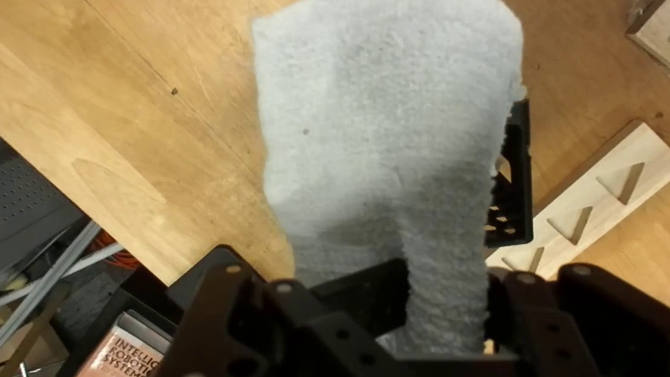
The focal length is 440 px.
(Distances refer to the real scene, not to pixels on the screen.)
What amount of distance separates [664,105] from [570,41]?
90 millimetres

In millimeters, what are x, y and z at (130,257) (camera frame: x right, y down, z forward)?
(-652, 219, 1382)

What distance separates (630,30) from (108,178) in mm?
433

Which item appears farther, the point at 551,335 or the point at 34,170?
the point at 34,170

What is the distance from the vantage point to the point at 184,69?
1.166 ft

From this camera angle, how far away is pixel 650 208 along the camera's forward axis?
0.372 meters

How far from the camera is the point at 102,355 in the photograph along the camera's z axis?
85.9 centimetres

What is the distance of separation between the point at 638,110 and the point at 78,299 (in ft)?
5.377

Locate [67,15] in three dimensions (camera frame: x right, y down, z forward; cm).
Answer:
(-21.3, -13.7, 34.7)

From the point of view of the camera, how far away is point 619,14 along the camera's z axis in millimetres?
325

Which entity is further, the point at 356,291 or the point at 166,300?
the point at 166,300

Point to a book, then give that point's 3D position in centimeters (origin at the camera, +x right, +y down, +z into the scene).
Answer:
(116, 362), at (-43.7, 34.8, 86.2)

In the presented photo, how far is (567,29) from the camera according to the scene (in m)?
0.331

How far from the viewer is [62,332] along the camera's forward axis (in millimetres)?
1519

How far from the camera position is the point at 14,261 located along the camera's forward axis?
966 millimetres

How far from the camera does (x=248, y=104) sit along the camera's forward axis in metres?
0.362

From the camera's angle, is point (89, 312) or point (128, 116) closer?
point (128, 116)

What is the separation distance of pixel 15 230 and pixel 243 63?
37.62 inches
